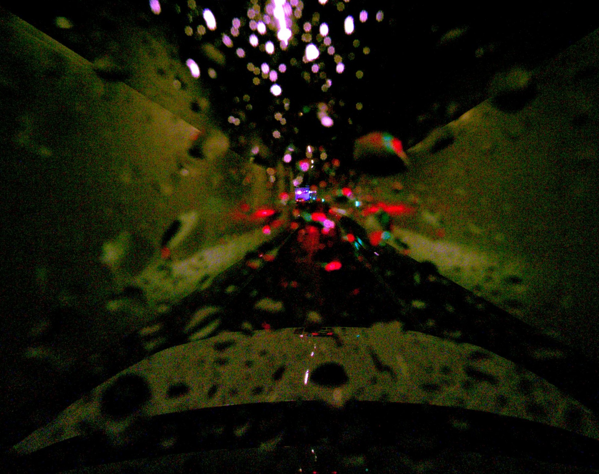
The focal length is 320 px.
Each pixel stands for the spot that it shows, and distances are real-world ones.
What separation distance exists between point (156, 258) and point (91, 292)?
1.31m

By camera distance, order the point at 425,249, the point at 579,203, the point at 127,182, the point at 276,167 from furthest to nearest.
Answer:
the point at 276,167, the point at 425,249, the point at 127,182, the point at 579,203

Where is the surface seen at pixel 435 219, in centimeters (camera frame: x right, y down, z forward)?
(297, -38, 683)

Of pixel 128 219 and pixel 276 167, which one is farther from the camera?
pixel 276 167

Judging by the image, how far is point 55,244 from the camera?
116 inches

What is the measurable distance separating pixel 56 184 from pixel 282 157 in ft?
57.3

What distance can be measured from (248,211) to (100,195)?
271 inches

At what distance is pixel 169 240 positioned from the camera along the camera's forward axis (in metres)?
5.05

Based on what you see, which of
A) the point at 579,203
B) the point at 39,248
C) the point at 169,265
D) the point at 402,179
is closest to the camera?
the point at 39,248

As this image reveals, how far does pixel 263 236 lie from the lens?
42.6 feet

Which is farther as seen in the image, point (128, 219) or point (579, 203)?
point (128, 219)

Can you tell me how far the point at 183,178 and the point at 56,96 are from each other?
2691mm

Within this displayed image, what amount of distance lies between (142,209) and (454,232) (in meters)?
5.26

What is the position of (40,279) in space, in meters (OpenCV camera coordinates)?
(-2.14, 0.33, 2.81)

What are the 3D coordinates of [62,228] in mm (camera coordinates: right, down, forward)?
(-2142, -79, 3019)

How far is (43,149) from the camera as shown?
2.78 meters

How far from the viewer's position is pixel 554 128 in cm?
315

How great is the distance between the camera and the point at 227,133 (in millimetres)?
8232

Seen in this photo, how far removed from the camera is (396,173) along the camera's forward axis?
10.1 m

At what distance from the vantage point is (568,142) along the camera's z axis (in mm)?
2992

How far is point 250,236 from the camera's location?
1060cm

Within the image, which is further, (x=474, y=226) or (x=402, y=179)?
(x=402, y=179)

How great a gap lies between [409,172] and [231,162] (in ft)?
16.0
